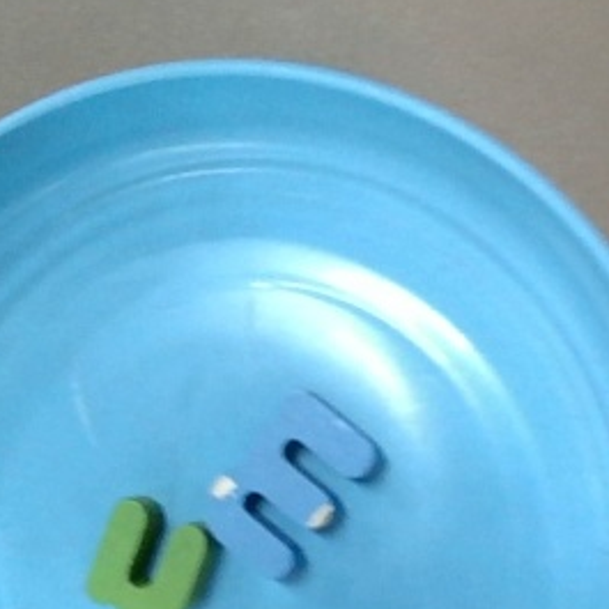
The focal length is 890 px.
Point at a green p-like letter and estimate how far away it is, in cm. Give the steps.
Pixel: (118, 582)
Edge pixels: (103, 540), (199, 588)
Size in the image = sqrt((199 - 103)^2 + (588 - 540)^2) = 107 px
Physical size ≈ 2.4 cm
Depth = focal length * physical size / size in the image = 890 * 2.4 / 107 = 20.0 cm
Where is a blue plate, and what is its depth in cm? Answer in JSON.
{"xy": [67, 329], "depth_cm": 19.7}
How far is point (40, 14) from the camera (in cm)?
20.7
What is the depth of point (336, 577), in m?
0.190
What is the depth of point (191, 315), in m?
0.195
